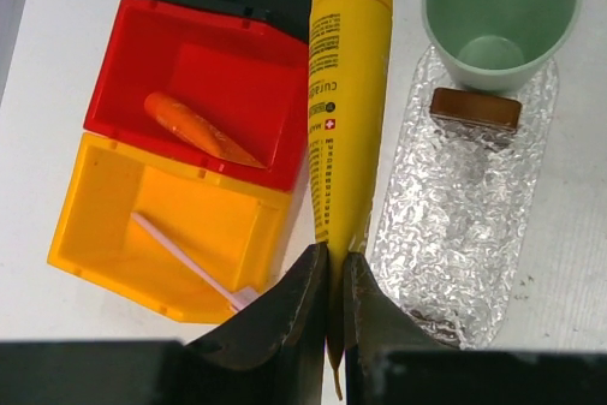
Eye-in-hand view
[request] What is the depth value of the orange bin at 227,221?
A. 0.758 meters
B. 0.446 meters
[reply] B.
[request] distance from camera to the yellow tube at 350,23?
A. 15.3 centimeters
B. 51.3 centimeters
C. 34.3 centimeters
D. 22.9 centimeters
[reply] A.
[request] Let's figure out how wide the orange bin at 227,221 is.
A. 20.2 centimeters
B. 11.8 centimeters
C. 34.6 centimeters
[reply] B.
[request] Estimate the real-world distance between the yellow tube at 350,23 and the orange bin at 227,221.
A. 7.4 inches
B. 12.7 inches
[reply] B.
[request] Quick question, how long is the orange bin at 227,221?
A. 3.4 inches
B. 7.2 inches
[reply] B.
